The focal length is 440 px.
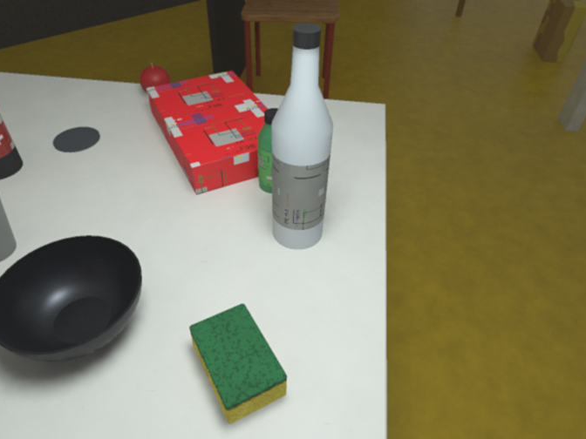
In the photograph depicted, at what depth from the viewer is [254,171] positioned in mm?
749

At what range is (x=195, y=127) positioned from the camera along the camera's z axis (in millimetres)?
771

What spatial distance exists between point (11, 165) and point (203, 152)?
34.9 cm

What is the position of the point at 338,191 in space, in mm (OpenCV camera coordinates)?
(76, -48, 740)

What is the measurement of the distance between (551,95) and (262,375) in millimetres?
2543

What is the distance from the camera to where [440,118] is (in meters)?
2.19

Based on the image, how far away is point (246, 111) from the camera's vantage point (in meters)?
0.82

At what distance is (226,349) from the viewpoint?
47.0cm

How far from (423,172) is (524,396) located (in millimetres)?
962

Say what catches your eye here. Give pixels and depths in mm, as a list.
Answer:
- sponge [238, 362]: 459 mm
- bottle [301, 148]: 519 mm
- box [210, 128]: 770 mm
- coaster [76, 139]: 830 mm

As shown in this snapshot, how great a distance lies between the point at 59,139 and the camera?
2.720 ft

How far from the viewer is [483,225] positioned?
1632 millimetres

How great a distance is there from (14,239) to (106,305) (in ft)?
0.65

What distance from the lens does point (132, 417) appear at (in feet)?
1.48

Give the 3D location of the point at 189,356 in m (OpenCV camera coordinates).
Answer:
(-0.122, 0.161, 0.506)
